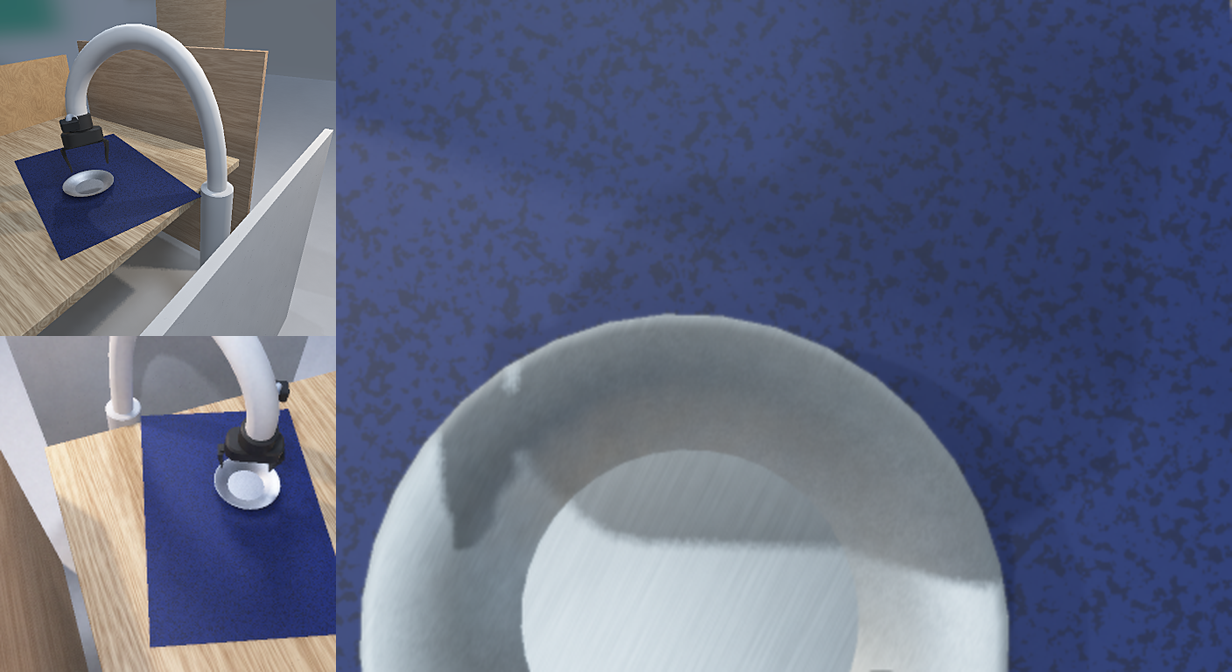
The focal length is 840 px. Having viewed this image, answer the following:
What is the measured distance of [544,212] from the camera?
0.693ft

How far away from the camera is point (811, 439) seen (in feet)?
0.654

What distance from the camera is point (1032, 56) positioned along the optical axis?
0.213 meters

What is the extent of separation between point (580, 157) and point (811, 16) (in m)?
0.069

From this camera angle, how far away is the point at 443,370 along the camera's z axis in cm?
21.0

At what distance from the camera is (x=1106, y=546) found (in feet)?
0.687

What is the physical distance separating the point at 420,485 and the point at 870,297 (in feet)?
0.381

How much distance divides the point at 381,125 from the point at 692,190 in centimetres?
8.1

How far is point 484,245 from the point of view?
21.1 cm

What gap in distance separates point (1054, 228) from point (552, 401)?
13.0cm

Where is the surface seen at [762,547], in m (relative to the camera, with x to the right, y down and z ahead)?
(-0.005, 0.052, 0.205)

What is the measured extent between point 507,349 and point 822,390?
0.081 meters

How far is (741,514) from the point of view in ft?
0.674

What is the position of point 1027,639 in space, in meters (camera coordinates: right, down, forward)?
(0.061, 0.076, 0.209)

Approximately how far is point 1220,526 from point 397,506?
199 millimetres

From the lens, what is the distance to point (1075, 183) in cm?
21.2

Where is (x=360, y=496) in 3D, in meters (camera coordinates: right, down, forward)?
(-0.107, 0.041, 0.209)

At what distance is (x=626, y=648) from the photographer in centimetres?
20.4
